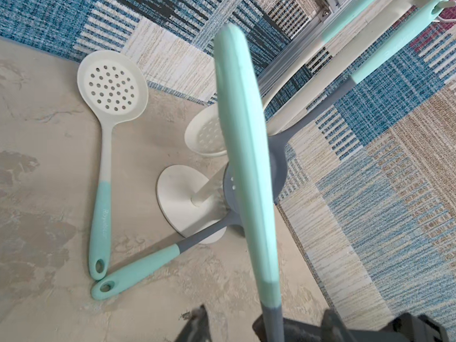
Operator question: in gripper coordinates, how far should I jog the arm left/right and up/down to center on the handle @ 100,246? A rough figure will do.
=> left by 18 cm, then down by 11 cm
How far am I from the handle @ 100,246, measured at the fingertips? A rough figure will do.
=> 26 cm
